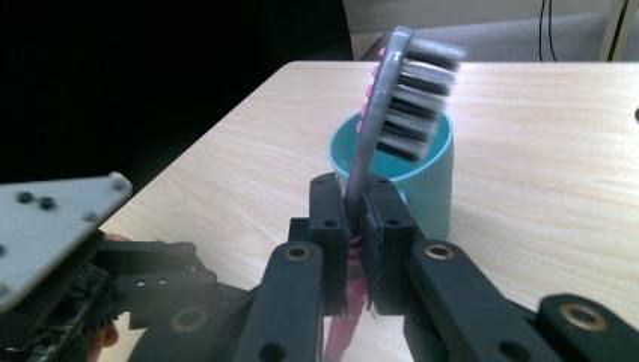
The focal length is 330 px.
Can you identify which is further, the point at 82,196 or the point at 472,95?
the point at 472,95

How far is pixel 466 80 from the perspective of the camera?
415 millimetres

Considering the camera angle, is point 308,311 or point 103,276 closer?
point 308,311

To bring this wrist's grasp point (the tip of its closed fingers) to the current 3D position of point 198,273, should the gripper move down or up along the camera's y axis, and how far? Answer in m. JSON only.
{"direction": "down", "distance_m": 0.044}

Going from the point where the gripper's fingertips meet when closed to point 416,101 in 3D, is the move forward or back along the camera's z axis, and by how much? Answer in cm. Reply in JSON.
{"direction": "back", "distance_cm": 2.8}

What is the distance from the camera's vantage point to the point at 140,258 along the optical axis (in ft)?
0.563

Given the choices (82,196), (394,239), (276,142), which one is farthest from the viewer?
(276,142)

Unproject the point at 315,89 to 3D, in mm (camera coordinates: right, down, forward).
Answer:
(-5, -148, 536)

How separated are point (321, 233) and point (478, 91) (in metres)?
0.388

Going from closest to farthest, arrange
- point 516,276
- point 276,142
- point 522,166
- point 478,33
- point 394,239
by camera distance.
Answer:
1. point 394,239
2. point 516,276
3. point 522,166
4. point 276,142
5. point 478,33

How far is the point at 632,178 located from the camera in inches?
9.97

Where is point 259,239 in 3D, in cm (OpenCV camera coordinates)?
(-6.2, 6.1, 34.3)

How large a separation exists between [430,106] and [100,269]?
17.2 cm

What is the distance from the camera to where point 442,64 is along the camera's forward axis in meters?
0.084

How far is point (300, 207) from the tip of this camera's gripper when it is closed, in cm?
24.6

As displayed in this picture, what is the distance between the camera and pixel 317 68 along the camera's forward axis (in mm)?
591

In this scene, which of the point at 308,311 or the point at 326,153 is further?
the point at 326,153

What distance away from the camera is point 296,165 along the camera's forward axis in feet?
1.350

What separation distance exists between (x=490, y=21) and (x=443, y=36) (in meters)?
0.312

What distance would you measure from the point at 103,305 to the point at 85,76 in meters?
0.912

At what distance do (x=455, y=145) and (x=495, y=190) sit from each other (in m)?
0.072

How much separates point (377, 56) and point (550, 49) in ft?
2.952

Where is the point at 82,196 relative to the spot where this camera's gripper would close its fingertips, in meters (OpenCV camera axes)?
(-0.100, 0.000, 0.012)

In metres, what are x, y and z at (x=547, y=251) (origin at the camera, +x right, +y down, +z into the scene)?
(0.166, 0.051, 0.236)

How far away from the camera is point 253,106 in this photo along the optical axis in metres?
0.568

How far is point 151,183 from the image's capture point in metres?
0.505

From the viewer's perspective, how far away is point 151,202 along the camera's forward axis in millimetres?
467
